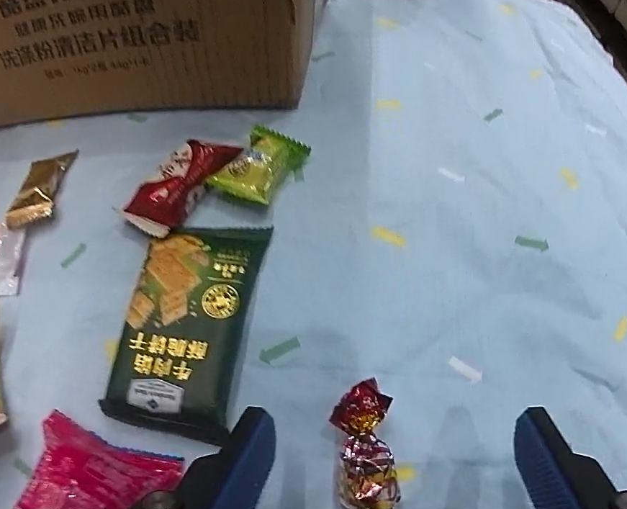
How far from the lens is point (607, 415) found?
13.7 centimetres

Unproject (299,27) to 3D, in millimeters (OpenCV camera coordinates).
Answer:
(-11, -109, 195)

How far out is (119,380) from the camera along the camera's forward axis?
0.477 ft

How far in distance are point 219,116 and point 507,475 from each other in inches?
8.65

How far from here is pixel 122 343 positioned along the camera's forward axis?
0.15 m

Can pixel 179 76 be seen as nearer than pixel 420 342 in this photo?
No

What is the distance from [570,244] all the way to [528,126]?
0.277 feet

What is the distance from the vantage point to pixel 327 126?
0.740 ft

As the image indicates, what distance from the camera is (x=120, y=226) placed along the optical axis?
19.5cm

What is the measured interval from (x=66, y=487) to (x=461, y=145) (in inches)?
8.92

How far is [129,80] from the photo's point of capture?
0.718 feet

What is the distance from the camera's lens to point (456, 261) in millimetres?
178

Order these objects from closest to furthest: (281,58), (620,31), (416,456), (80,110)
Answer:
(416,456)
(281,58)
(80,110)
(620,31)

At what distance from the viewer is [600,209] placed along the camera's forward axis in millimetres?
193

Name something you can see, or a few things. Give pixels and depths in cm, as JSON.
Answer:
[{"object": "foil candy", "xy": [371, 479], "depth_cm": 12.0}]

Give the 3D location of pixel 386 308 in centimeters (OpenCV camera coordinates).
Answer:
(2.8, 2.1, 16.8)

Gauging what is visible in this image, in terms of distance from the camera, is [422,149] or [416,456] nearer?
[416,456]

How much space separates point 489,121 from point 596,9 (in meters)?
1.43
